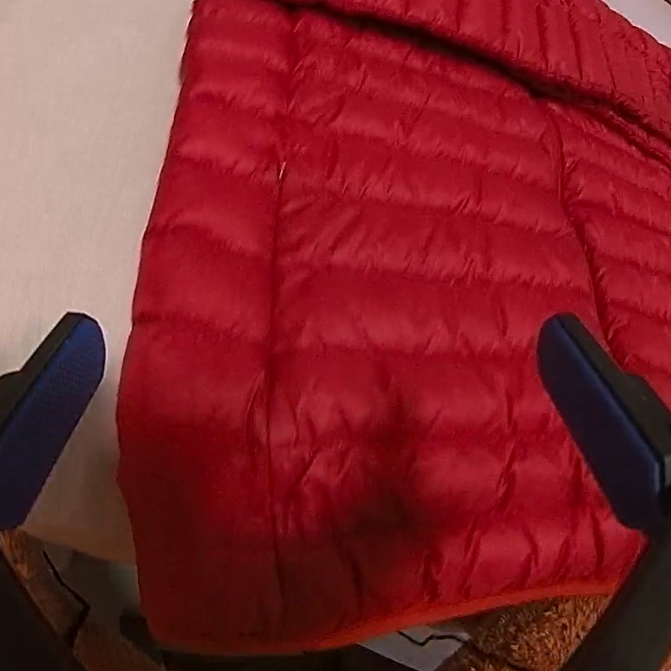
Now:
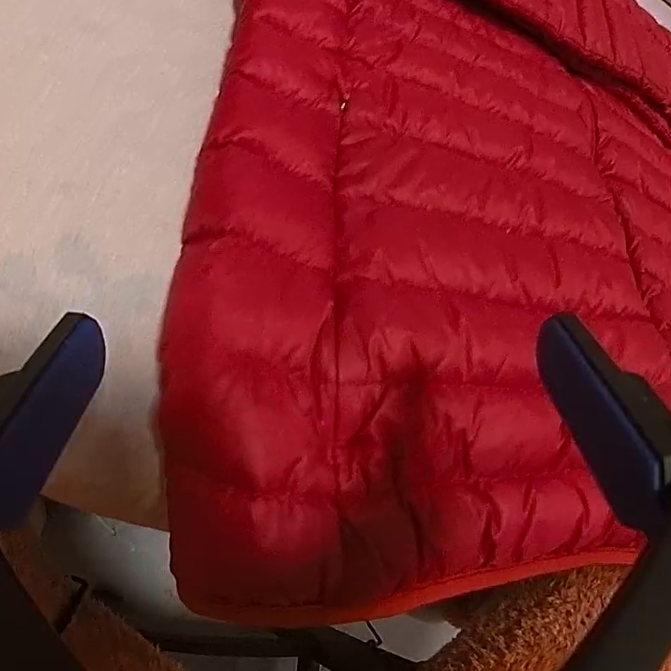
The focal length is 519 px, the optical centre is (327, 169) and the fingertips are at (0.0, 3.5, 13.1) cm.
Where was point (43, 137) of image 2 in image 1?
[7, 233]
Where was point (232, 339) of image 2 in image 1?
[172, 412]
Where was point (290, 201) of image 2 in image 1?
[226, 278]
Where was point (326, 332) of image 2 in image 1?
[259, 400]
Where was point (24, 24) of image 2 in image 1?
out of view
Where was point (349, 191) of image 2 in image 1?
[286, 260]
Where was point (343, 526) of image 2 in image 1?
[281, 570]
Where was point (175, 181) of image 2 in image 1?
[125, 264]
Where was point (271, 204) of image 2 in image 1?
[207, 284]
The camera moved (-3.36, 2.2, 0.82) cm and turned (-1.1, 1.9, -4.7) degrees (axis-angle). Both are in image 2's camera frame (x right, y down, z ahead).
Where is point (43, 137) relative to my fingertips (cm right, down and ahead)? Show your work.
Same point in image 1: (7, 233)
Lens distortion: too large to triangulate
Depth by eye ~ 16.4 cm
Right of the camera ~ -10.1 cm
Down from the camera ~ -1.1 cm
From the fingertips = (right, down, depth) - fingertips = (-10.1, -1.1, 16.4) - (0.0, 3.5, 13.1) = (-10.1, -4.6, 3.3) cm
Would the fingertips close on that exact spot? no
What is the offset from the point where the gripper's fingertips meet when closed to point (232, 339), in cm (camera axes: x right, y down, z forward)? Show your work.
Same point in image 1: (172, 412)
Lens distortion: too large to triangulate
Depth by eye ~ 14.0 cm
Right of the camera ~ -2.7 cm
Down from the camera ~ 4.8 cm
From the fingertips = (right, down, depth) - fingertips = (-2.7, 4.8, 14.0) - (0.0, 3.5, 13.1) = (-2.7, 1.3, 0.9) cm
Would the fingertips close on that exact spot? maybe
